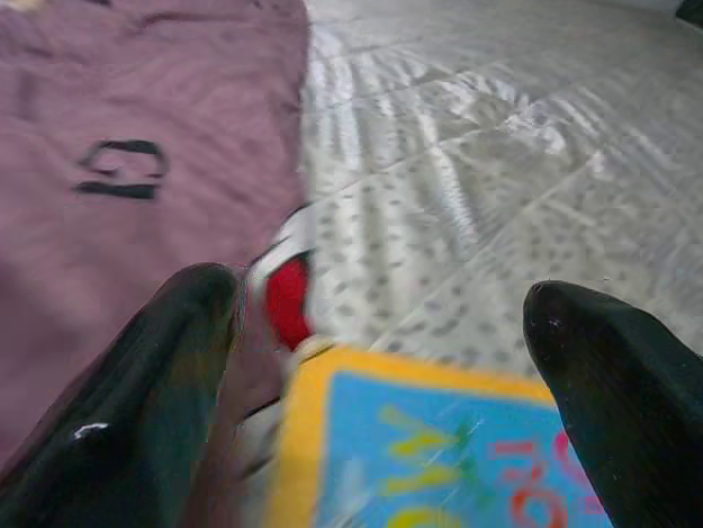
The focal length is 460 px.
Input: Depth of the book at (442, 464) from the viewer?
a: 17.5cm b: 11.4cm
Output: a
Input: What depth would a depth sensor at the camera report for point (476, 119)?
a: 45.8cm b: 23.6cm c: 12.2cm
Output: a
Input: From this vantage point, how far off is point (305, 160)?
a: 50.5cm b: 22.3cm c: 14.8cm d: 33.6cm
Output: d
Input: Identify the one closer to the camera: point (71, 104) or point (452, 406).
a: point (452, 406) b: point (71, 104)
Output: a
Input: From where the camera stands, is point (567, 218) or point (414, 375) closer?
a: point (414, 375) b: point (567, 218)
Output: a
